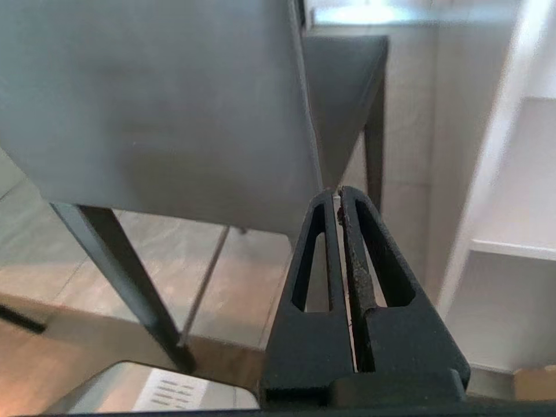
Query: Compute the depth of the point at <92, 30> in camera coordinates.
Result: roughly 0.286 meters
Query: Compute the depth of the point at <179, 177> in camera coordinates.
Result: roughly 0.380 meters
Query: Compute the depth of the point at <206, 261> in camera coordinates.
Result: roughly 1.046 meters
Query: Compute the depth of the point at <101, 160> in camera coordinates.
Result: roughly 0.401 meters
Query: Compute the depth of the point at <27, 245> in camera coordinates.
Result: roughly 1.213 meters
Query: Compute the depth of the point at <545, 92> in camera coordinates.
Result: roughly 0.550 meters
